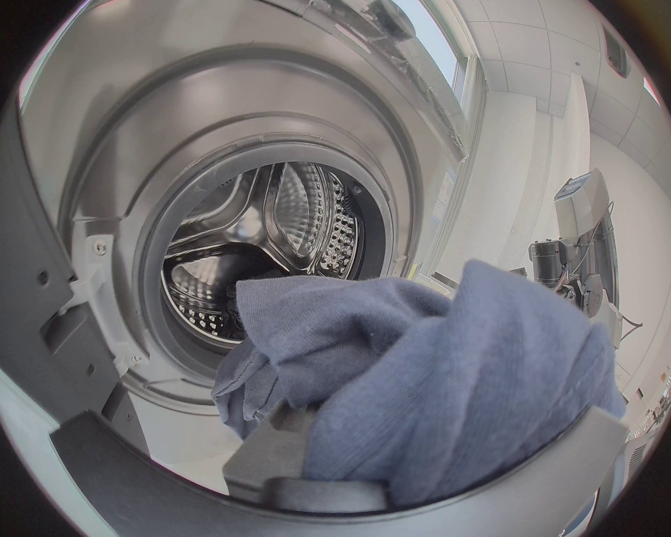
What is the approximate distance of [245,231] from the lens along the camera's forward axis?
1.285 ft

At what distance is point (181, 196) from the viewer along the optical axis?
9.1 cm

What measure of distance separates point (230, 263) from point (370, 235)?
0.346 m

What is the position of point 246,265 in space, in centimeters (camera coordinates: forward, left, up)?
(44.2, 22.8, 0.7)

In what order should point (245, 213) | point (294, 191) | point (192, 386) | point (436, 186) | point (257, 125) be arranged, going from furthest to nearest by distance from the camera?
point (294, 191)
point (245, 213)
point (436, 186)
point (192, 386)
point (257, 125)

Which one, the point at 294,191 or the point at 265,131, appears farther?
the point at 294,191

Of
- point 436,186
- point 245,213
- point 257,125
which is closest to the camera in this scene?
point 257,125

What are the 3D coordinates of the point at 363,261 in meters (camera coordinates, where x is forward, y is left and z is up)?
(0.314, -0.049, 0.011)

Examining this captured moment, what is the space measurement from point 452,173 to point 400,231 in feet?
0.575

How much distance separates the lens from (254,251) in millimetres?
434

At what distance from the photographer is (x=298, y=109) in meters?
0.110

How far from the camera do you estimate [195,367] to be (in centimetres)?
15.8

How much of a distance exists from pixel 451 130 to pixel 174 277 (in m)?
0.625

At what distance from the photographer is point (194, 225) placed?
320 millimetres

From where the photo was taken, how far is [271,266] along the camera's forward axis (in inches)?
18.95

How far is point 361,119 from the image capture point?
0.465ft

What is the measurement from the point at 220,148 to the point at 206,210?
0.983 ft

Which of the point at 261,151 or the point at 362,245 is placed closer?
the point at 261,151

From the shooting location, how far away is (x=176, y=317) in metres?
0.169

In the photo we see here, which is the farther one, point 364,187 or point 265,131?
point 364,187

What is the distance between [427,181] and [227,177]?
0.876 ft

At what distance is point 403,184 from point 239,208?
0.328 meters

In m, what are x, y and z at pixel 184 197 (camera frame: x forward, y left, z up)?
(0.093, 0.099, 0.046)
